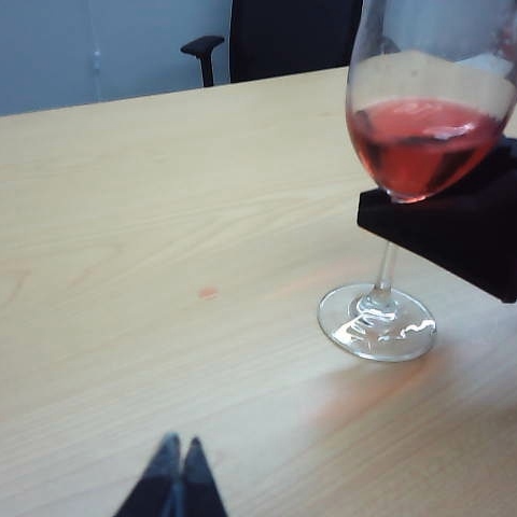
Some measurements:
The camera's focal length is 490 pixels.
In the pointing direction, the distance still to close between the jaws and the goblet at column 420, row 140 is 14 centimeters.
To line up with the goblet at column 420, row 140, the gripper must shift right.
